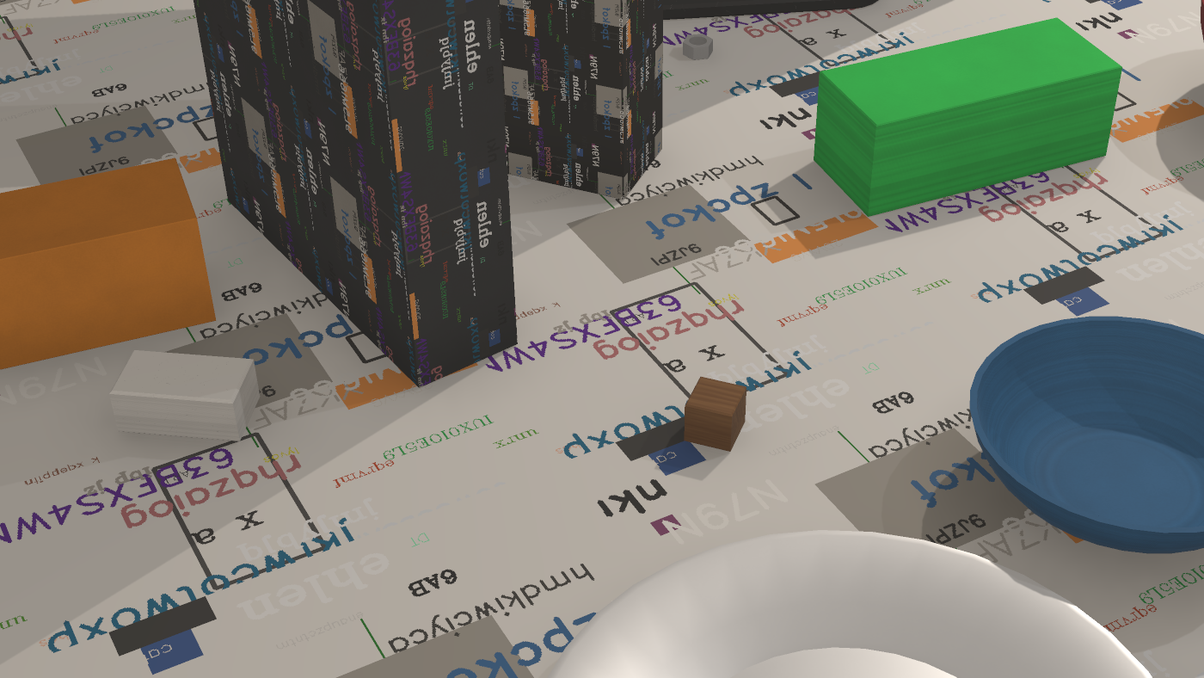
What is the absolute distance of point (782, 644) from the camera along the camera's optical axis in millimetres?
685

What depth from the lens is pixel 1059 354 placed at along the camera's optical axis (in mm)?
788

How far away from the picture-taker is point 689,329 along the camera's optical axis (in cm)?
85.1

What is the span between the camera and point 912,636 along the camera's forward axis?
685 millimetres

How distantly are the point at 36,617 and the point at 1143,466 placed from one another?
46.7 centimetres

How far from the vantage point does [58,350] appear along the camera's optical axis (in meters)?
0.840

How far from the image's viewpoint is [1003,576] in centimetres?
69.5

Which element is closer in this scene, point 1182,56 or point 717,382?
point 717,382

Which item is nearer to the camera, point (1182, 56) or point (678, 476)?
point (678, 476)

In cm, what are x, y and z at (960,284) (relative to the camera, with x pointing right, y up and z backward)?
(17.7, 2.7, -87.7)

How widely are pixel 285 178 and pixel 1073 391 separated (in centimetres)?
38.4

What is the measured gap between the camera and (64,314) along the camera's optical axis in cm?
83.0

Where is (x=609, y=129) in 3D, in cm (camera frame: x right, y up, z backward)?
(0.4, 10.8, -91.7)

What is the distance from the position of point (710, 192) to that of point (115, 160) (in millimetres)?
330

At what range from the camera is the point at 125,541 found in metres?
0.743

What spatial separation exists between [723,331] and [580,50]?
16.5 centimetres

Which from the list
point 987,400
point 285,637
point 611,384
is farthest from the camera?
point 611,384
